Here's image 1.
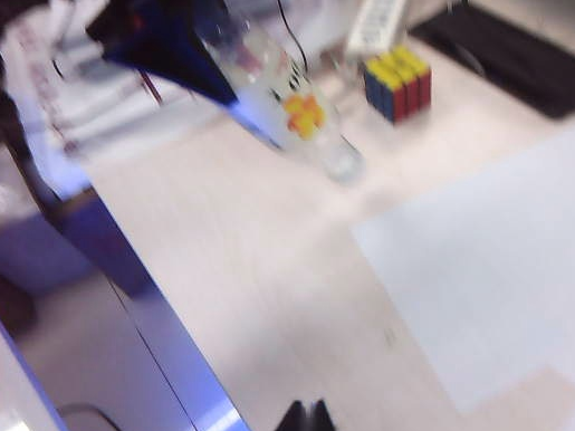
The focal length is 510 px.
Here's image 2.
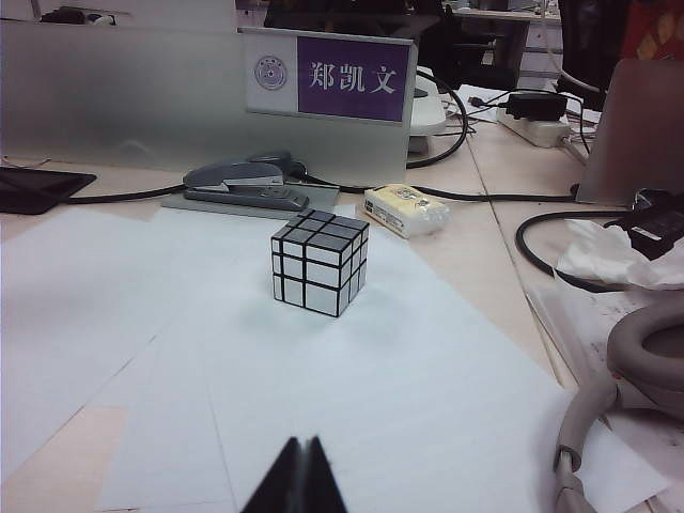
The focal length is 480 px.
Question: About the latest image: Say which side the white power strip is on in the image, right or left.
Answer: right

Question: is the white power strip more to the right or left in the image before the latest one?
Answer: right

